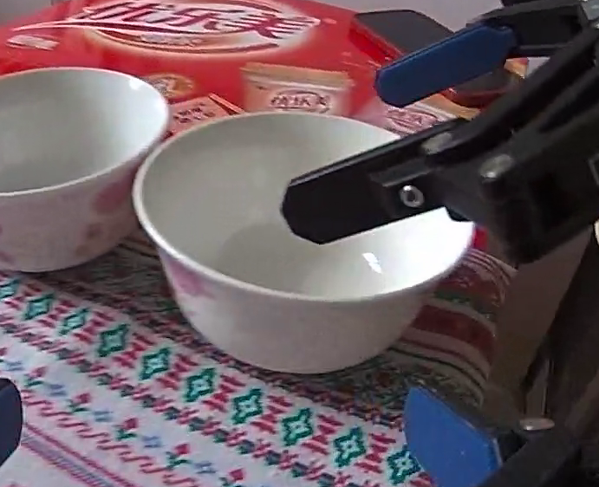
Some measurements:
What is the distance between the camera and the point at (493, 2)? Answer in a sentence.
The depth of the point at (493, 2) is 64.5 centimeters.

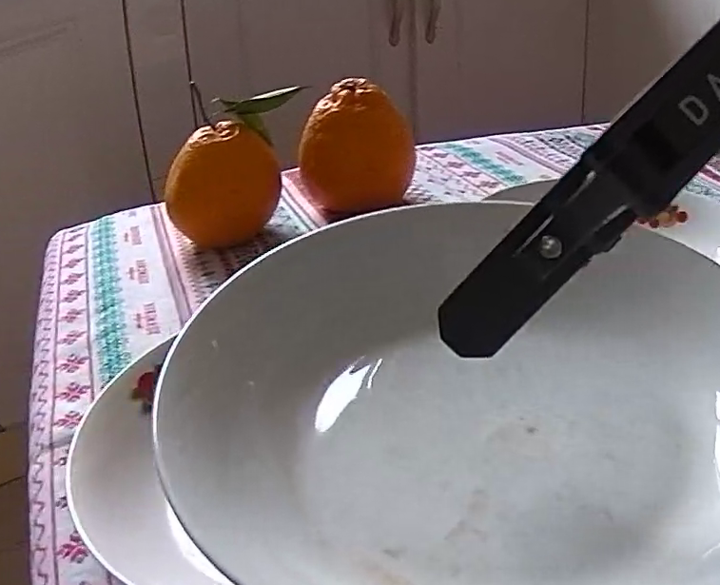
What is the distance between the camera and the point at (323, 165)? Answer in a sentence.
The depth of the point at (323, 165) is 47.4 centimeters.

